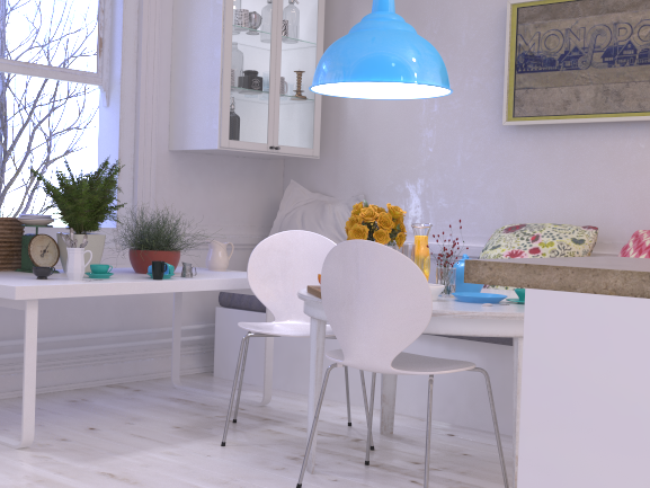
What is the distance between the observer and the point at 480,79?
5267mm

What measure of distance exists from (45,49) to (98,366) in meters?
1.64

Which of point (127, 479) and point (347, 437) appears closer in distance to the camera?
point (127, 479)

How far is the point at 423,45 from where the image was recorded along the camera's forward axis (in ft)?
12.5

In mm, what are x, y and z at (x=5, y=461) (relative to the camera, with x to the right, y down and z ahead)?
(-1138, 774, 3505)

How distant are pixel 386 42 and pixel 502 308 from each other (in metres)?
1.11

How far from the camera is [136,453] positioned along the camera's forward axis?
12.2ft

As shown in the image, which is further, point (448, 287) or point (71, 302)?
point (71, 302)

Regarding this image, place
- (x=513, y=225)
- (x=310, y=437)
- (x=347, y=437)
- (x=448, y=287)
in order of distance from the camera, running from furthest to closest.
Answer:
(x=513, y=225) > (x=347, y=437) > (x=448, y=287) > (x=310, y=437)

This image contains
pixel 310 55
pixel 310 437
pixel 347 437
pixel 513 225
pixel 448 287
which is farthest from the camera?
pixel 310 55

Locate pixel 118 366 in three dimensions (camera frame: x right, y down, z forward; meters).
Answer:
(-1.08, 0.65, 5.21)

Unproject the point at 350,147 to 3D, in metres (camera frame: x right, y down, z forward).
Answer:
(0.15, -0.56, 5.81)

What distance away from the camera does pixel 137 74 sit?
5262mm

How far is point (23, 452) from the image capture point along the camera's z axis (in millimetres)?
3643

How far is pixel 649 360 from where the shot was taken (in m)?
1.72

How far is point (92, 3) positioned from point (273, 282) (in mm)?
1926

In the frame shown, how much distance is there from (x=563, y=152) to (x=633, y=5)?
2.48 feet

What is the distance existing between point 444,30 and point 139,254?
2124mm

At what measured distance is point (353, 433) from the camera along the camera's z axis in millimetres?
4225

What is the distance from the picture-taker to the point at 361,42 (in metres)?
3.76

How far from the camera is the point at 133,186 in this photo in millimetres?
5284

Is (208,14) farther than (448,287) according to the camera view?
Yes

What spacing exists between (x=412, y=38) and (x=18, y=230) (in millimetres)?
1921
